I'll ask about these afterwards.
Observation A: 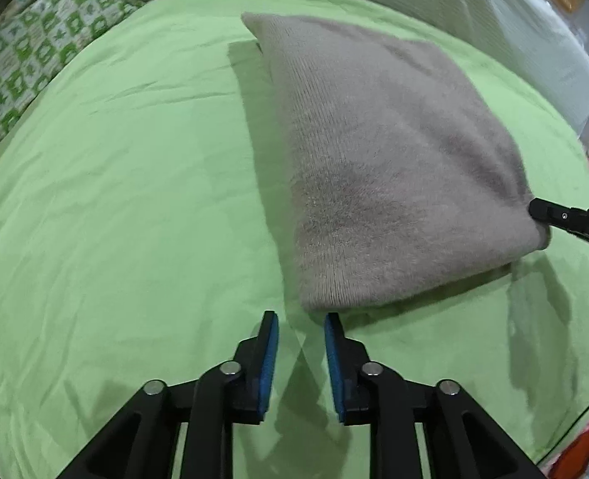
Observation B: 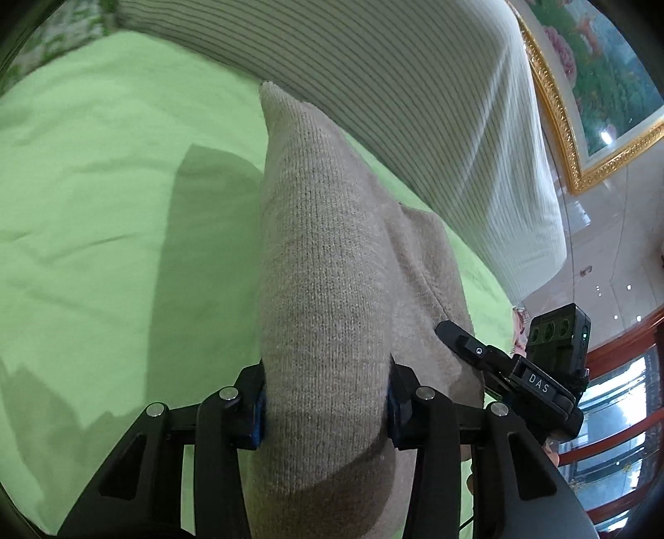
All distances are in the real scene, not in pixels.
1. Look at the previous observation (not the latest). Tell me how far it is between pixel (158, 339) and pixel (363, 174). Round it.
It's about 5 inches.
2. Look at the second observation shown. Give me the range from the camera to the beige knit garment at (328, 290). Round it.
Depth: 3 inches.
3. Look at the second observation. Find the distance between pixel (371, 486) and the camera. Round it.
That's 3 inches.
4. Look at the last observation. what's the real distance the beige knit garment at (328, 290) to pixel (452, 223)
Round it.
I'd say 18 inches.
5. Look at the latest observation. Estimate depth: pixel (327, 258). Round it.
Somewhere near 4 inches.
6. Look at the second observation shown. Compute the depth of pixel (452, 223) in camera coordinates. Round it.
It's roughly 18 inches from the lens.
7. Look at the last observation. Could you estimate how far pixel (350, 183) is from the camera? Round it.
Estimated at 4 inches.
